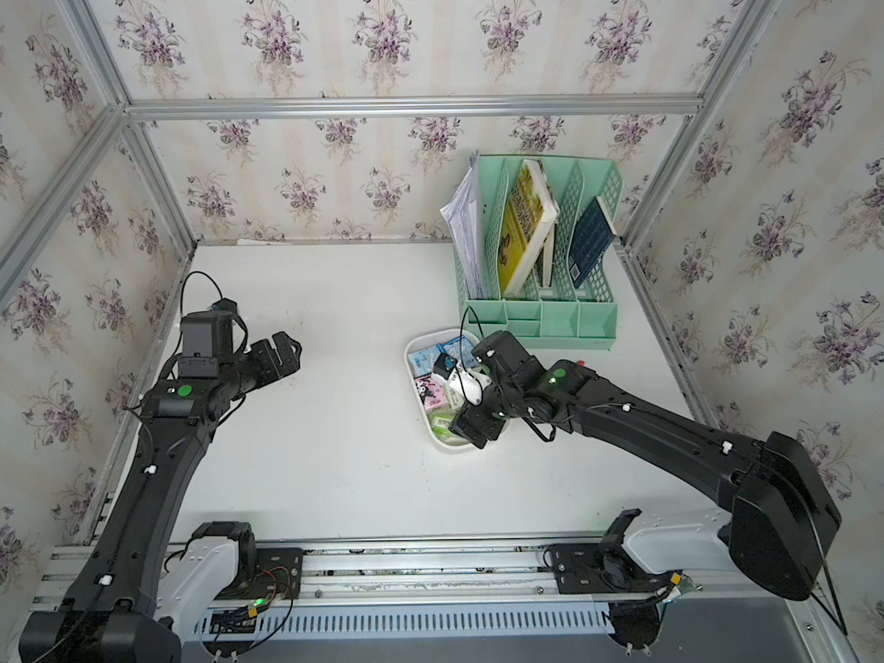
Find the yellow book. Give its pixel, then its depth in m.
(531, 210), 0.961 m
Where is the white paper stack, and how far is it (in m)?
(462, 211), 0.879 m
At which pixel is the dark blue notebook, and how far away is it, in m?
(593, 234), 1.061 m
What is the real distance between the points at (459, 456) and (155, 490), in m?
0.56
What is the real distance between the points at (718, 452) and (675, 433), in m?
0.04
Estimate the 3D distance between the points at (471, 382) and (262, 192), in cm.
73.1
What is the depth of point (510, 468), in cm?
85.9
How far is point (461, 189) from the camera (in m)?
0.91
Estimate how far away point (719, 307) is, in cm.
96.7
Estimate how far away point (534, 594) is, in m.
0.74
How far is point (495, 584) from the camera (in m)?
0.74
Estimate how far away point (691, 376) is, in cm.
104.0
